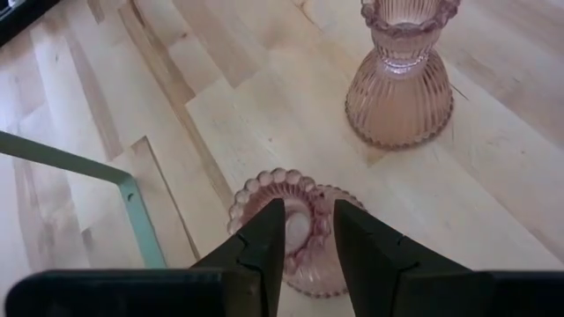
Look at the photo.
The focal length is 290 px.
Distance from the claw tips to the green stand at (20, 148) is estimated at eighteen centimetres.
